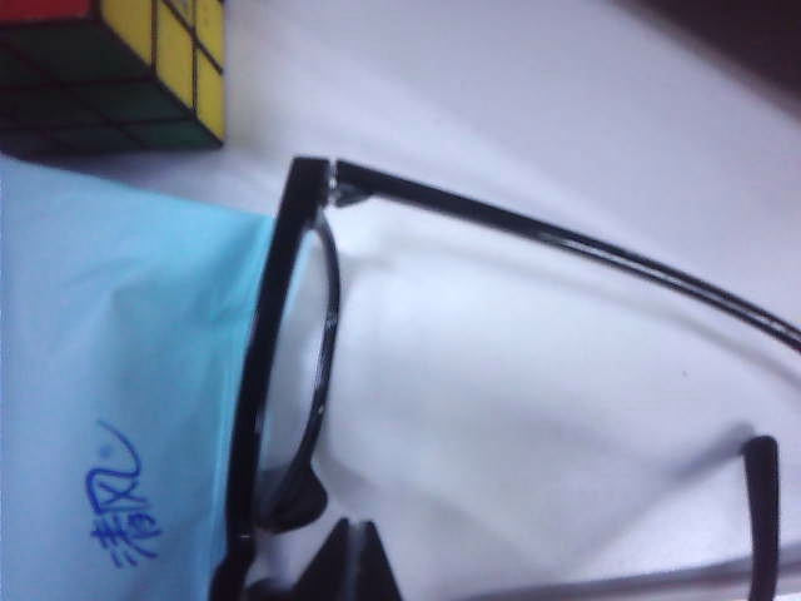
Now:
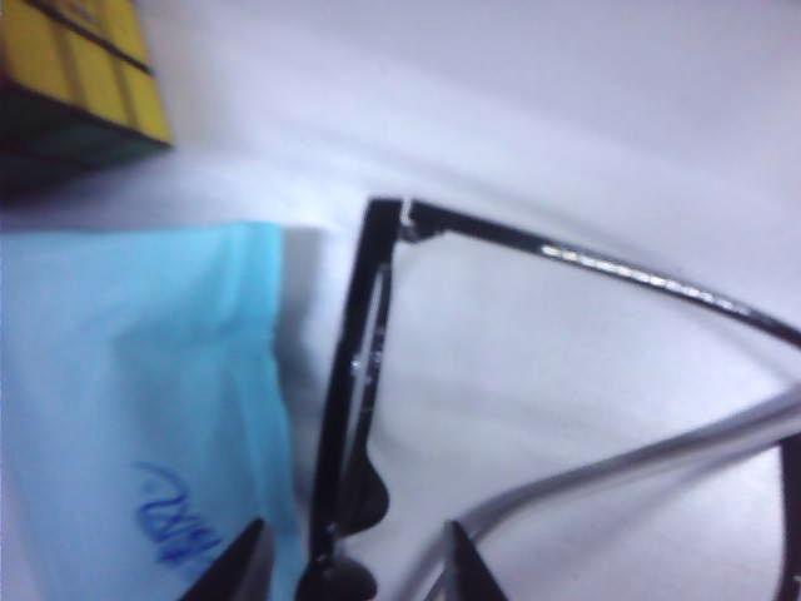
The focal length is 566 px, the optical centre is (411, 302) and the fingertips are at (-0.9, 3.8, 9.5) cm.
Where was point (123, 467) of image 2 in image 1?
[84, 421]
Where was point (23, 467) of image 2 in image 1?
out of view
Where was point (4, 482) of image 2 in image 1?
out of view
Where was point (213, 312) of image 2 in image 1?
[221, 296]
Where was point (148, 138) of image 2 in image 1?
[203, 125]
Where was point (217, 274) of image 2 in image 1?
[232, 260]
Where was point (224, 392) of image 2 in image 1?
[208, 379]
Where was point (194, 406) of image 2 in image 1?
[175, 383]
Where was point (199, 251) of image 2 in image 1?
[219, 229]
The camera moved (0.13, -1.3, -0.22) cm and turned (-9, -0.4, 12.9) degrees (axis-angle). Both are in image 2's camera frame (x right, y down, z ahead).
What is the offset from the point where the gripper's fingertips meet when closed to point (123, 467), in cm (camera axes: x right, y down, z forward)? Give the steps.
In image 1: (84, 421)
Lens distortion: small
With the camera's turn undone = (84, 421) rotated by (9, 0.4, -12.9) degrees = (123, 398)
Shift in y = 398 - 467 = -69 px
Pixels from centre = 398 - 302 = 96 px
Depth = (focal length * move down - pixels from centre * move ahead) / shift = (566 * (-1.3) - 96 * (-0.22)) / (-69) = (-735.8 - (-21.12)) / (-69) = -714.68 / (-69) = 10.4 cm
Right of the camera = (x - centre x) * depth / focal length = (123 - 411) * 10.4 / 566 = -5.3 cm
Down from the camera = (y - centre y) * depth / focal length = (467 - 302) * 10.4 / 566 = 3.0 cm
Offset = (right, down, depth) - fingertips = (-5.3, 3.0, 10.4) - (-0.9, 3.8, 9.5) = (-4.4, -0.8, 0.9) cm
Would the fingertips close on that exact spot? maybe
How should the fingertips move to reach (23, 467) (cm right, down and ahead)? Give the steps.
In image 1: out of view, so can't triangulate
Estimated depth ≈ 11.2 cm
Right of the camera = (x - centre x) * depth / focal length = (23 - 411) * 11.2 / 566 = -7.7 cm
Down from the camera = (y - centre y) * depth / focal length = (467 - 302) * 11.2 / 566 = 3.3 cm
Offset = (right, down, depth) - fingertips = (-7.7, 3.3, 11.2) - (-0.9, 3.8, 9.5) = (-6.8, -0.5, 1.7) cm
Would the fingertips close on that exact spot? no
